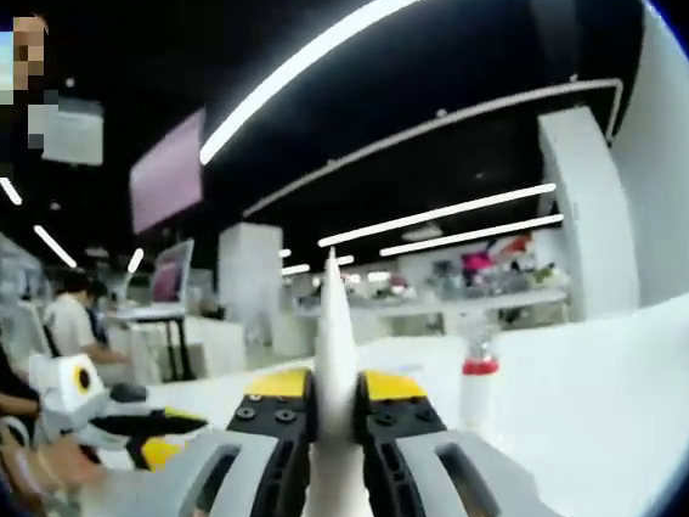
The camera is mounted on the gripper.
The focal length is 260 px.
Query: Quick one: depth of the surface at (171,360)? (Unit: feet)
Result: 4.4 ft
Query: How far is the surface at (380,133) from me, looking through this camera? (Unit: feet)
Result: 9.3 ft
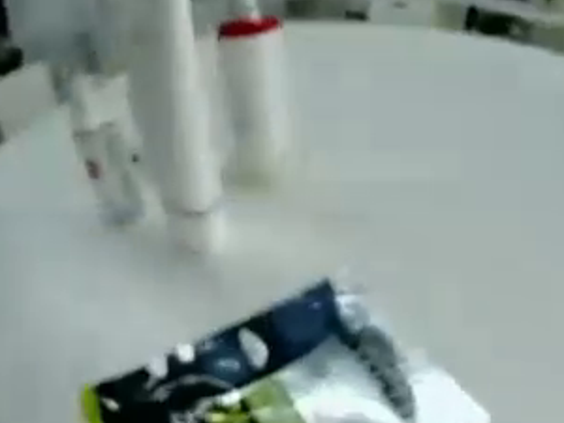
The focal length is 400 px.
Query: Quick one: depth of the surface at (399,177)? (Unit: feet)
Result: 1.1 ft
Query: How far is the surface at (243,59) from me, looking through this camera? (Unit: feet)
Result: 0.9 ft
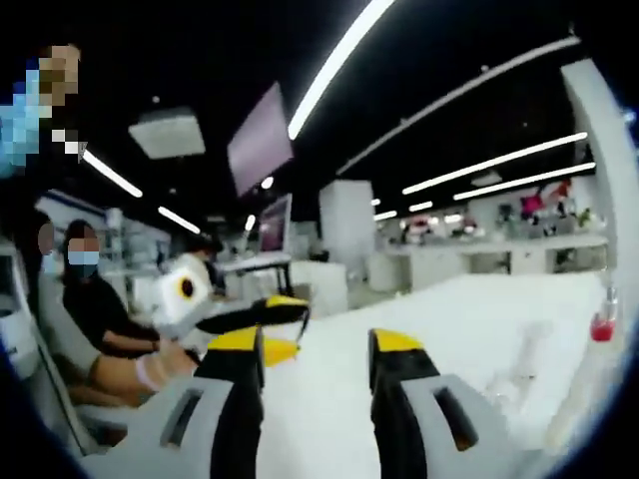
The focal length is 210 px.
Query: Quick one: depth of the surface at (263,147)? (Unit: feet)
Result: 2.7 ft
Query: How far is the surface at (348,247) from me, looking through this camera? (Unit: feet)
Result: 13.7 ft
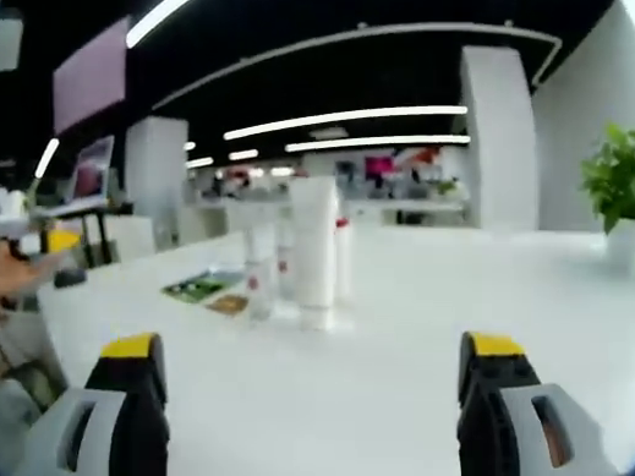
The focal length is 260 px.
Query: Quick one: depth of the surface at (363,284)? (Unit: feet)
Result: 1.7 ft
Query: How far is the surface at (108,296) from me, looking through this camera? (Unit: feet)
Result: 1.2 ft
